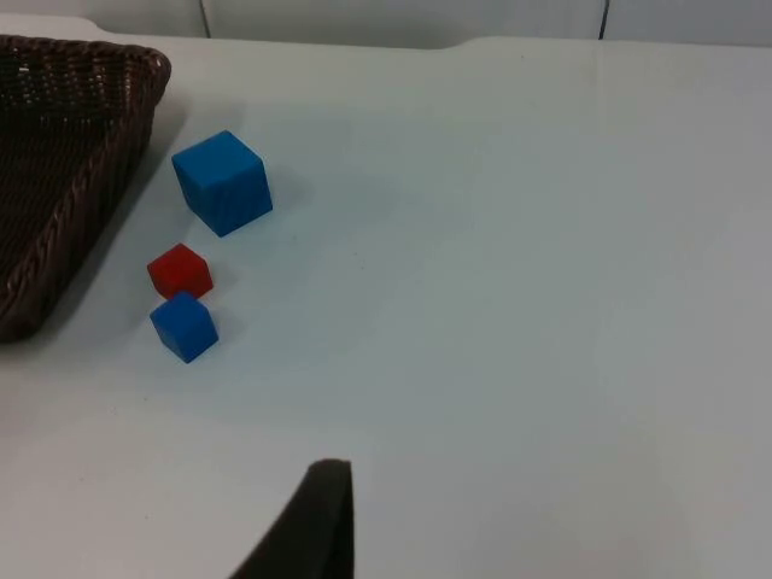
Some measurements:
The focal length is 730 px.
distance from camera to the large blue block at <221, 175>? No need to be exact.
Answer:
Somewhere near 531 millimetres.
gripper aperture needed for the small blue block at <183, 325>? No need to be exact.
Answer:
Just about 38 millimetres.
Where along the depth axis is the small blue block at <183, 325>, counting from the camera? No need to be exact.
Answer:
I'd say 473 millimetres.
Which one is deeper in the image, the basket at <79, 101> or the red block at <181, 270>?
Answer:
The basket, by depth.
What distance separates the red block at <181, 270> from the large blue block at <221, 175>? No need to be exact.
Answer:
Close to 77 millimetres.
